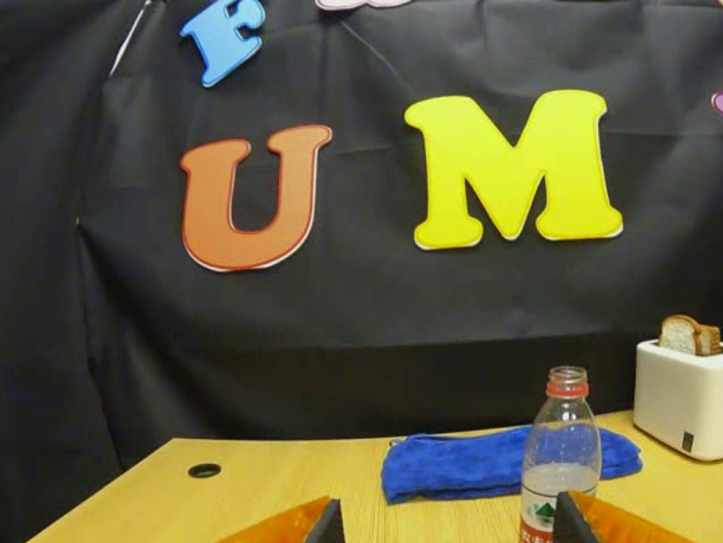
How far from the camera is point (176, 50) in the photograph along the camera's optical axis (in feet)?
2.922

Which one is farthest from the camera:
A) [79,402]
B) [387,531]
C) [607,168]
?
[79,402]

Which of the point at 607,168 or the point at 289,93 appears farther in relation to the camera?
the point at 289,93

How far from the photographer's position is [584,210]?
0.627 m

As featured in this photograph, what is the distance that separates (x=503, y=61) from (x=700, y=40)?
409 millimetres

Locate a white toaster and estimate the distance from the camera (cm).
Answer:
(695,396), 41.4 cm

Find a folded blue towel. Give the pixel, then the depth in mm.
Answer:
(485, 463), 486 mm

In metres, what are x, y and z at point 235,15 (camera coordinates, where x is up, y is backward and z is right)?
(0.692, -0.872, -0.338)

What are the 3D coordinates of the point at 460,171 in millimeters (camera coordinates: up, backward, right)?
(185, -688, 152)

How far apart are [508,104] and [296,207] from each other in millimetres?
408

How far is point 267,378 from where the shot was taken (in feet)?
2.432

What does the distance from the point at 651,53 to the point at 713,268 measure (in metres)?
0.469

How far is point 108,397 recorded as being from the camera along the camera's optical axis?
30.72 inches

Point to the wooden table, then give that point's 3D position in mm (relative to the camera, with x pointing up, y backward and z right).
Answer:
(430, 533), at (-308, -383, 59)

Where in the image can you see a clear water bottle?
(557,478)

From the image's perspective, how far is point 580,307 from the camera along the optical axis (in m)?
0.626

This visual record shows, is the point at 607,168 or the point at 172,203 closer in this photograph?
the point at 607,168

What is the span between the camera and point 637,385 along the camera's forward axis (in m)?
0.564

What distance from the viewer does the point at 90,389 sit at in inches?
30.04

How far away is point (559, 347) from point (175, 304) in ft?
2.211

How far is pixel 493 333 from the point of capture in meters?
0.658
